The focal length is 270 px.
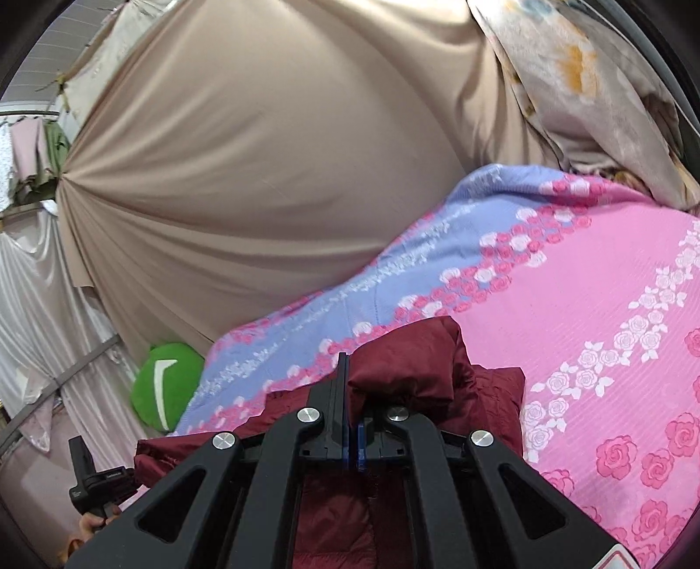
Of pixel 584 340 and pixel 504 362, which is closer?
pixel 584 340

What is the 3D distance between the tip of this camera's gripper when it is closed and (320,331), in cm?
49.6

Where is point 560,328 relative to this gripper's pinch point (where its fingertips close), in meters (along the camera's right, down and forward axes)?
(0.236, 0.001, 0.112)

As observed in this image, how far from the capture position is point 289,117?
544mm

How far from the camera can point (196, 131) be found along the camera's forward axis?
53.0 cm

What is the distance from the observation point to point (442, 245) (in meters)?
0.554

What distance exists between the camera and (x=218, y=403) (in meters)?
0.709

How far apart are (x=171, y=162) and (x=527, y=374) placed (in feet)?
2.886

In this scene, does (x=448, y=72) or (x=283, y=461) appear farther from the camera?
(x=448, y=72)

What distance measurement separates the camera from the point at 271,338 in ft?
2.628

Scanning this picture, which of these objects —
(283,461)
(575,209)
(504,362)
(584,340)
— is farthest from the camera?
(575,209)

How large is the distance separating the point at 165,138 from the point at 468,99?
2.587ft

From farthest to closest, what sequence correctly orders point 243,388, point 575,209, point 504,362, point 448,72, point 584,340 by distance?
point 243,388 > point 448,72 > point 575,209 > point 504,362 > point 584,340

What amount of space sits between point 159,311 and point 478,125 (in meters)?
1.154

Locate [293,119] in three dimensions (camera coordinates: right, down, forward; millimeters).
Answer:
(-141, -422, 548)

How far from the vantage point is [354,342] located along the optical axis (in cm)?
52.8

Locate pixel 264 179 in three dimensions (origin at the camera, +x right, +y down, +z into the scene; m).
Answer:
(-0.215, -0.287, 0.608)

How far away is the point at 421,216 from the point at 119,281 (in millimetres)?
1064

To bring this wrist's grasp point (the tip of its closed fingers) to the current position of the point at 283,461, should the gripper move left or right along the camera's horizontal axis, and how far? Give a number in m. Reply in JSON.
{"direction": "left", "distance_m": 0.019}

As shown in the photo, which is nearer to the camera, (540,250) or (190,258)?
(540,250)

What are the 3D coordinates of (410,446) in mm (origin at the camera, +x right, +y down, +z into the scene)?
(17, 43, 68)

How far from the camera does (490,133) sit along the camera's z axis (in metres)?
0.473

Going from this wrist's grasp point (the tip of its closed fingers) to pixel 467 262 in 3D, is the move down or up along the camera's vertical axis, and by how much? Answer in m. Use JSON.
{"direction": "up", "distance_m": 0.096}

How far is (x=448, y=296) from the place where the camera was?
446mm

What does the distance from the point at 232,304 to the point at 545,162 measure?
3.149ft

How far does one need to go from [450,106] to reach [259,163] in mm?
482

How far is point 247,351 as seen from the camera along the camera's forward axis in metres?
0.805
